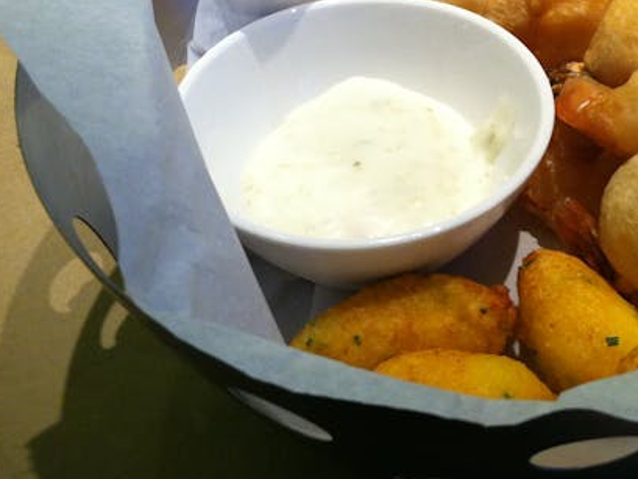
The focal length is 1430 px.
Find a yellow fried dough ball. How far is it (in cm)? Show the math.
Location: (412, 320)
Endpoints: (292, 339), (513, 306)
Apparent size = √((513 − 292)² + (339 − 306)²) = 223 px
Actual size ≈ 4.4 cm
Depth = focal length × actual size / apparent size = 1430 × 4.4 / 223 = 28.2 cm
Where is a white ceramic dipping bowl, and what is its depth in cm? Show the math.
Location: (375, 52)
Endpoints: (191, 120), (552, 105)
Apparent size = √((552 − 191)² + (120 − 105)²) = 361 px
Actual size ≈ 8.6 cm
Depth = focal length × actual size / apparent size = 1430 × 8.6 / 361 = 34.1 cm
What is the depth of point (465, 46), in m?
0.344
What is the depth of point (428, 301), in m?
0.282
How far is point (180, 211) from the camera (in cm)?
26.6
